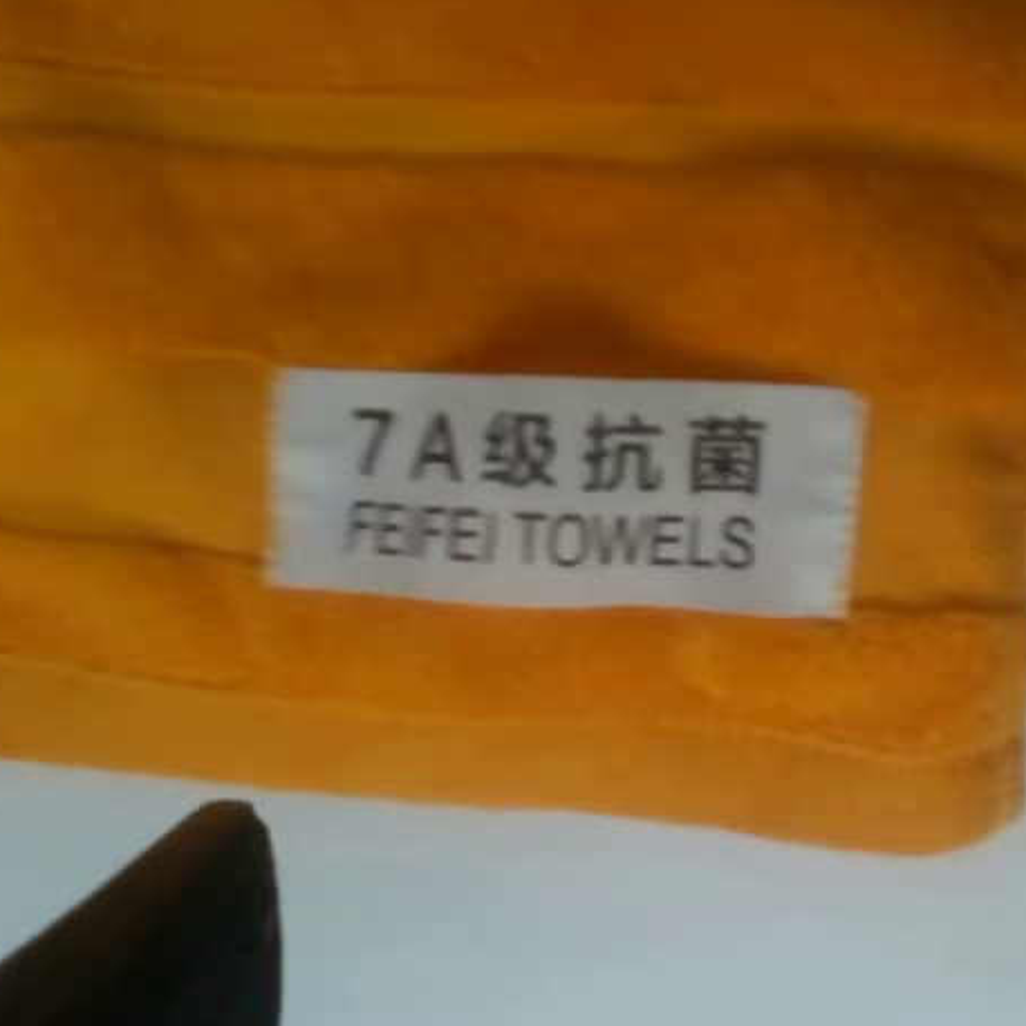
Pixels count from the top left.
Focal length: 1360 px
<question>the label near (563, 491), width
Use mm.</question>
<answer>30 mm</answer>
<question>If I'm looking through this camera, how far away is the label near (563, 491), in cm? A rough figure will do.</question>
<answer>18 cm</answer>
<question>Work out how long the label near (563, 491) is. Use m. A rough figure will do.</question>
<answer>0.08 m</answer>
